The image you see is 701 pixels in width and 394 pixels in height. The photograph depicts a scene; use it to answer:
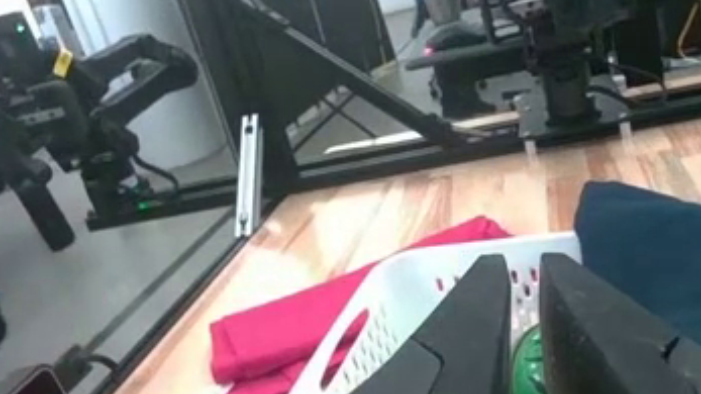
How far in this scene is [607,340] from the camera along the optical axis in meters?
0.071

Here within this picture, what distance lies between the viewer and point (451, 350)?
7.0 cm

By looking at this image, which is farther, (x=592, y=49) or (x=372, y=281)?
(x=592, y=49)

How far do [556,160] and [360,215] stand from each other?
21.7 cm

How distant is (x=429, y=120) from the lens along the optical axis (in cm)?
76.8

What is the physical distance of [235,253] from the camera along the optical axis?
0.712 meters

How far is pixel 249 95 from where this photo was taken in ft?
2.614

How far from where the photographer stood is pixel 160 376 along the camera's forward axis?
1.701ft

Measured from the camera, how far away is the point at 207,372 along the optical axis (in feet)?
1.645

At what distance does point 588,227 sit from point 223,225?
563 mm

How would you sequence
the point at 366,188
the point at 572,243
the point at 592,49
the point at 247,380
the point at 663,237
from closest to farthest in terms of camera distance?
the point at 663,237 → the point at 572,243 → the point at 247,380 → the point at 592,49 → the point at 366,188

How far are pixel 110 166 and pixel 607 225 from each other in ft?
2.301

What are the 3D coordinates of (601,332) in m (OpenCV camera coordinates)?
(0.029, 0.016, 0.074)

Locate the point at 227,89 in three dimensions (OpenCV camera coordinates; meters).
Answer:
(-0.140, -0.126, 0.796)

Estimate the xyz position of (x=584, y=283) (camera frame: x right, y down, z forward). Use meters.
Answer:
(0.033, 0.012, 0.088)

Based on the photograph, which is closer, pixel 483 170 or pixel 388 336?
pixel 388 336

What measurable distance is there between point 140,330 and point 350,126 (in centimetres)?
40.2

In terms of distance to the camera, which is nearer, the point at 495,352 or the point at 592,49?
the point at 495,352

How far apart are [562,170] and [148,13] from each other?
346.3cm

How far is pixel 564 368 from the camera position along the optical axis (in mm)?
88

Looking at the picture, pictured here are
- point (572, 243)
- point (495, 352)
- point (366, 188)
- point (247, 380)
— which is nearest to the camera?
point (495, 352)

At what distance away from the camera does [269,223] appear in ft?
2.518

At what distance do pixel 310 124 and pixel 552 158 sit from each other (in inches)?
13.06
